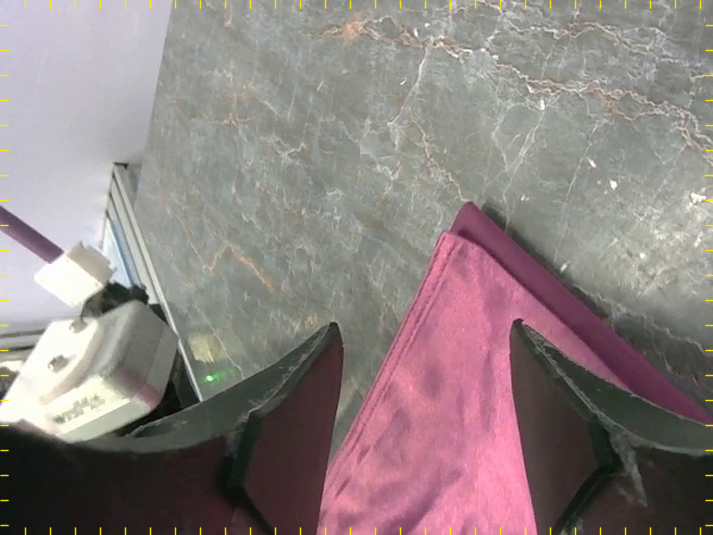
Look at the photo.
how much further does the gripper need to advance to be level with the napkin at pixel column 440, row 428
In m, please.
0.006 m

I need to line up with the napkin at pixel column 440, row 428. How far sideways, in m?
right: 0.006 m

